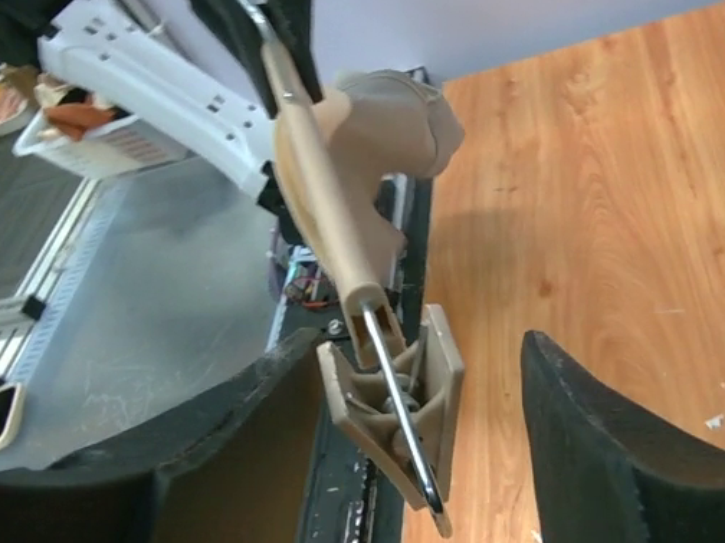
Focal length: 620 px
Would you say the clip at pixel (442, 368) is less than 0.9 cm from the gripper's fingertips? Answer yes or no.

no

